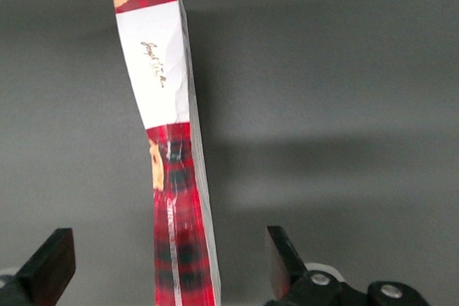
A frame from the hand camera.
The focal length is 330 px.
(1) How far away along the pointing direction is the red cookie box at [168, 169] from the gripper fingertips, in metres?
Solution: Roughly 0.04 m.
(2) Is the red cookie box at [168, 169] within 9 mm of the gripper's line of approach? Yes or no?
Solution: No.
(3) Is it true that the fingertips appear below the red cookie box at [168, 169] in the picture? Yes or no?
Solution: Yes.
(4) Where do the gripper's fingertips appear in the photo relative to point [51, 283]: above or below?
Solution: Above.
